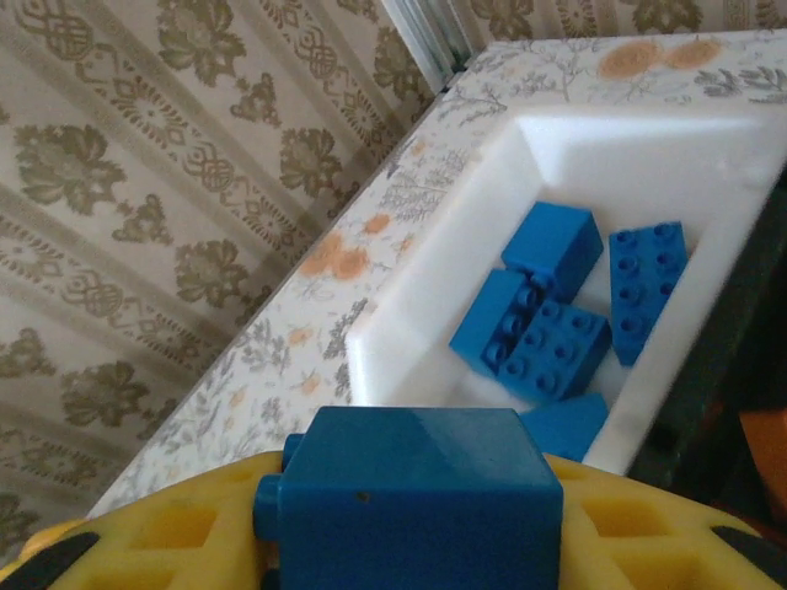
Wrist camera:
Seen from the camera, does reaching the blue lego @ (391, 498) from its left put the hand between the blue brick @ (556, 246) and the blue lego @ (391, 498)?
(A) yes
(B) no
B
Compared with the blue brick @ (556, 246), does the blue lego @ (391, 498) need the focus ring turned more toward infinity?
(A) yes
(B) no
B
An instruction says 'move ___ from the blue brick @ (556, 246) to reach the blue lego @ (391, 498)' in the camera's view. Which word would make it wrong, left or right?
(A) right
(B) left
A
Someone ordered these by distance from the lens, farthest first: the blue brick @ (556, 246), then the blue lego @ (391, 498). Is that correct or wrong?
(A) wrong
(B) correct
B
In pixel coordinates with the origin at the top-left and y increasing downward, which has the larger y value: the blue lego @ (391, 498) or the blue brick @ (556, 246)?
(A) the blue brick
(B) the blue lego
B
